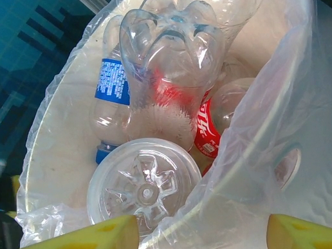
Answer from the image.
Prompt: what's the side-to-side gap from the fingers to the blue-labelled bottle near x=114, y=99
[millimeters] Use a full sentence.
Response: The off-center distance of the blue-labelled bottle near x=114, y=99 from the gripper centerline is 87 mm left.

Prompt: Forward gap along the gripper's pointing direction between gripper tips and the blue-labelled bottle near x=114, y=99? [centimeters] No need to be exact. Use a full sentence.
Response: Measured along the approach axis, the fingertips are short of the blue-labelled bottle near x=114, y=99 by 17 cm.

